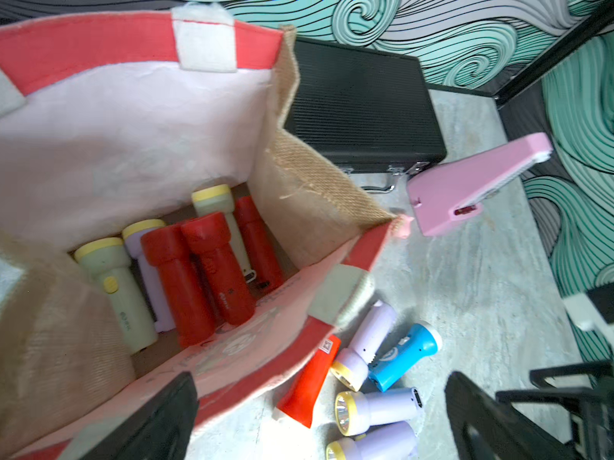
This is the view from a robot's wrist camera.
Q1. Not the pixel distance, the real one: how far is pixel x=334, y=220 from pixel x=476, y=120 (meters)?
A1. 0.607 meters

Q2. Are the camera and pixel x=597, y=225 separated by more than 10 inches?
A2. yes

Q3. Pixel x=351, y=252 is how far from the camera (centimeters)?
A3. 18.7 centimeters

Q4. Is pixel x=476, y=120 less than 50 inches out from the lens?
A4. yes

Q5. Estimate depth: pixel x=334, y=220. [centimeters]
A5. 20.8 centimeters

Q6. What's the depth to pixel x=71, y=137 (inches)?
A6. 7.6 inches

